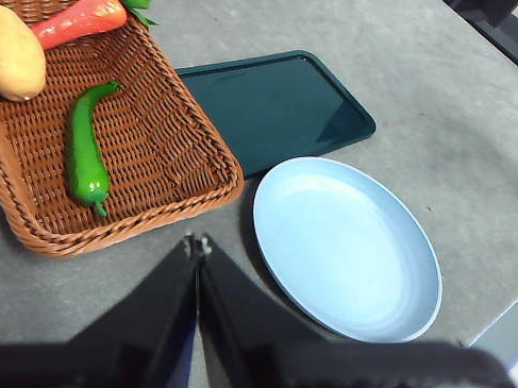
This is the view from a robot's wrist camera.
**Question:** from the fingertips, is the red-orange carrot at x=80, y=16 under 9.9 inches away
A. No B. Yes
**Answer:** A

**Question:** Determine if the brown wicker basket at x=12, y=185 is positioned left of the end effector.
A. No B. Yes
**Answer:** B

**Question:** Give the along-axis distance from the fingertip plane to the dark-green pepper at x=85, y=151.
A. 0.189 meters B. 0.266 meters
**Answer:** B

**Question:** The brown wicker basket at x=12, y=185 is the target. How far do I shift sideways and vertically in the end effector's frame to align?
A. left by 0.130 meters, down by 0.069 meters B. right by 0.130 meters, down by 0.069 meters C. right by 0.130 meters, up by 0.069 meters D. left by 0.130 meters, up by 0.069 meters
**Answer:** A

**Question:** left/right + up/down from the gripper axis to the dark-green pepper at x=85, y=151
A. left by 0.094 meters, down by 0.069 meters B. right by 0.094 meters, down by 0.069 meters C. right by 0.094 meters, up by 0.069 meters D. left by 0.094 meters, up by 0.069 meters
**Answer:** A

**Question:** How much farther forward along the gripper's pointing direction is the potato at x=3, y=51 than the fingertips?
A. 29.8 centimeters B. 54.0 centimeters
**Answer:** A

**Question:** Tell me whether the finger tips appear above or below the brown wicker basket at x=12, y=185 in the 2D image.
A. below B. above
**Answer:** A

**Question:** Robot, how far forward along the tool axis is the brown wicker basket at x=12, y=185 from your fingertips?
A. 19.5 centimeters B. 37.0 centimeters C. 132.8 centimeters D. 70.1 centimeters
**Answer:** A

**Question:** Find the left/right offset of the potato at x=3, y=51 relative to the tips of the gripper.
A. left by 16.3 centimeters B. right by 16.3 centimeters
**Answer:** A

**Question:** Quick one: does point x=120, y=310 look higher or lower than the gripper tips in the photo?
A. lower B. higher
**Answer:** A

